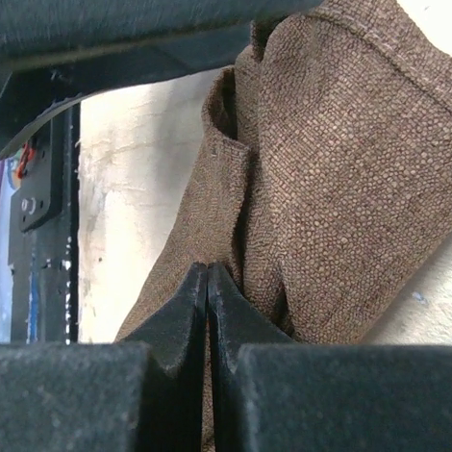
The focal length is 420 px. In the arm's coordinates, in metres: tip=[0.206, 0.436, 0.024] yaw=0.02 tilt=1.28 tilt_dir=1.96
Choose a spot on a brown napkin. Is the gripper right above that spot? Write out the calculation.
Brown napkin: pixel (362, 135)
Going straight down, the gripper lands at: (238, 273)
Error right in the image ~ 0.064 m
Error up in the image ~ 0.030 m
Image right, in the arm's axes = (cos(yaw), sin(yaw)) = (cos(0.02), sin(0.02)) = (1.000, 0.020)
Image up, in the arm's axes = (-sin(yaw), cos(yaw)) = (-0.020, 1.000)
Move = error right * image right + error up * image up = 0.064 * (1.000, 0.020) + 0.030 * (-0.020, 1.000) = (0.063, 0.031) m
Goal = tip + move = (0.206, 0.436) + (0.063, 0.031) = (0.269, 0.467) m
Length of the move = sqrt(0.063**2 + 0.031**2) = 0.070 m
Lined up (within 0.02 m)? 0.070 >= 0.02, so no
